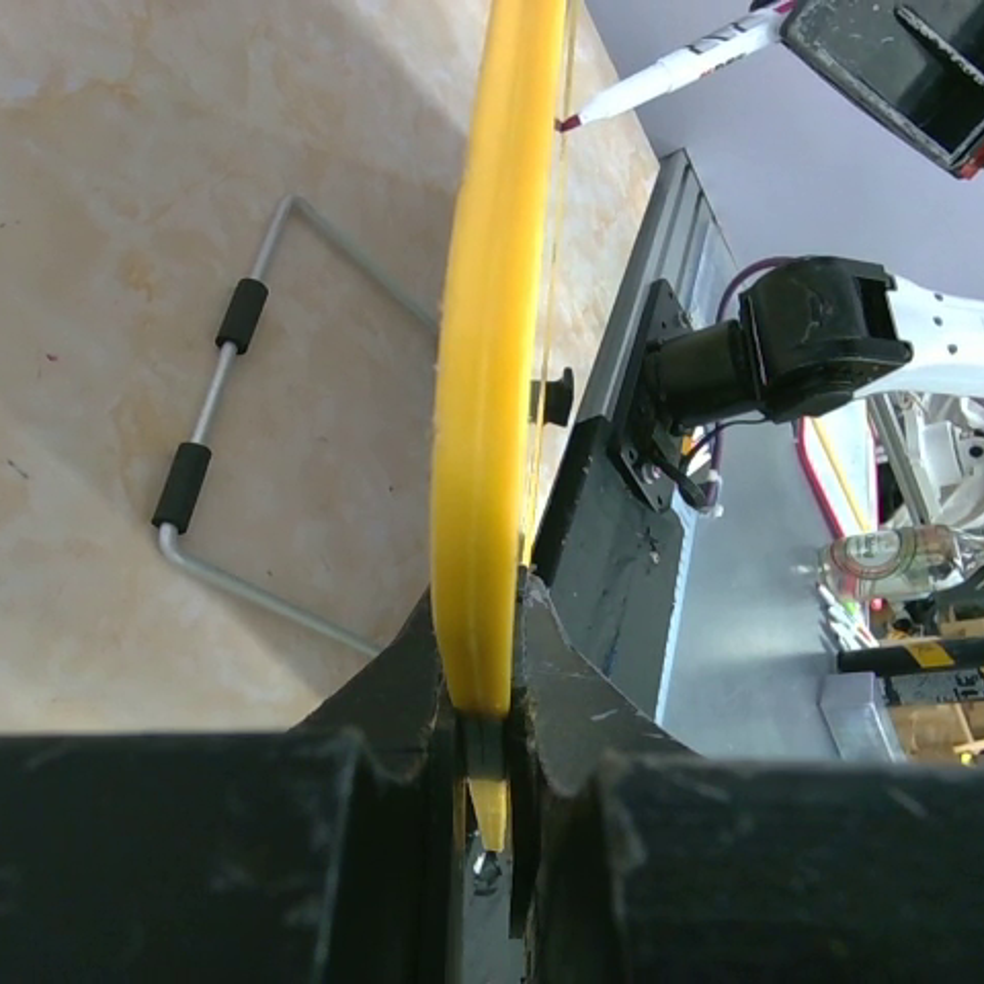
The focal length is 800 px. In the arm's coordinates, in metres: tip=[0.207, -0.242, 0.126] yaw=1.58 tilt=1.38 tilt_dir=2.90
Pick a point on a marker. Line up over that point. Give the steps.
Marker: at (753, 31)
Where the gripper would land: (147, 664)
Offset right in the picture ≈ 0.065 m
Offset up in the picture ≈ 0.174 m
Picture right, in the arm's axes = (cos(yaw), sin(yaw)) = (cos(1.58), sin(1.58)) = (-0.009, 1.000)
Picture up, in the arm's axes = (-sin(yaw), cos(yaw)) = (-1.000, -0.009)
Move = offset right × picture right + offset up × picture up = 0.065 × (-0.009, 1.000) + 0.174 × (-1.000, -0.009) = (-0.175, 0.063) m
New position = tip + move = (0.207, -0.242) + (-0.175, 0.063) = (0.032, -0.179) m
Length of the move = √((-0.175)² + 0.063²) = 0.186 m
Lined up before moving (within 0.02 m)? 0.186 ≥ 0.02, so no
